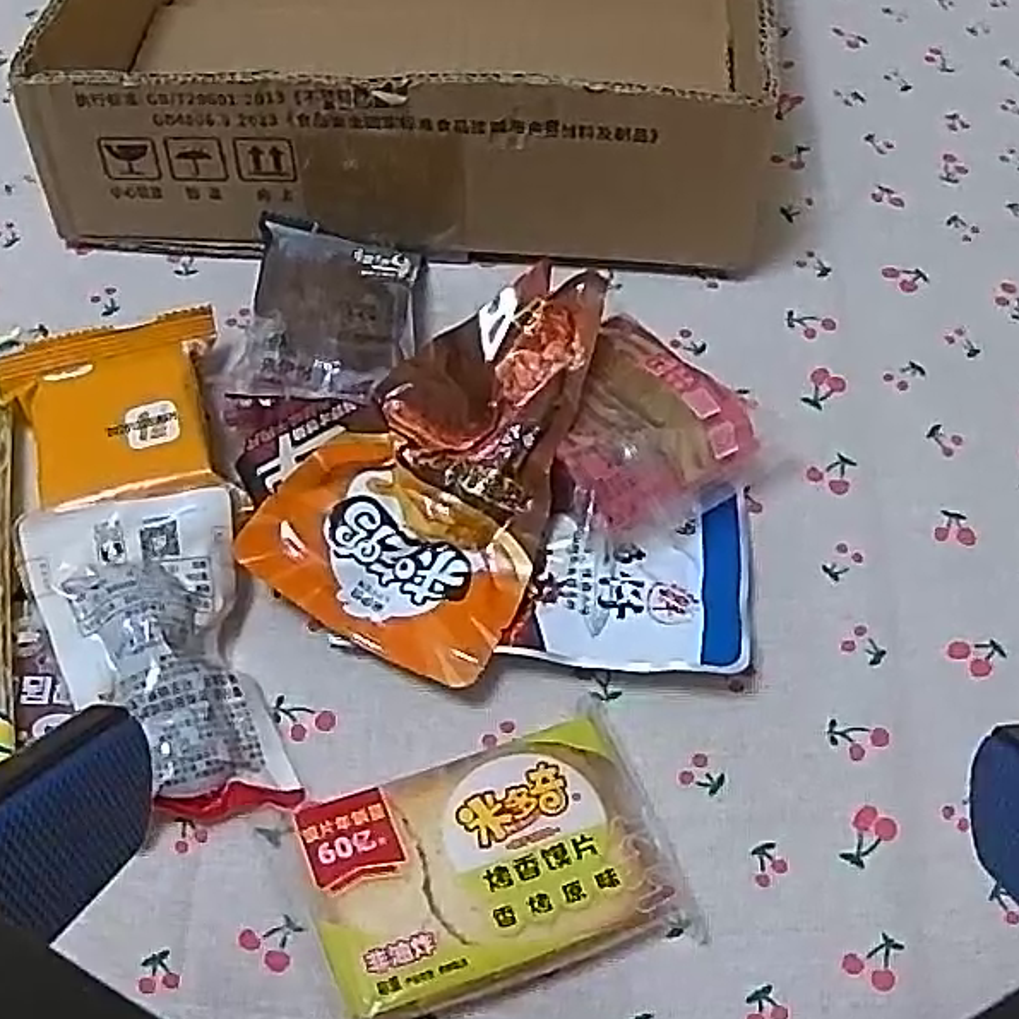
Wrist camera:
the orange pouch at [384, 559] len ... 0.074 m.
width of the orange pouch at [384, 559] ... 0.047 m.
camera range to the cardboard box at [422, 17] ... 0.518 m.
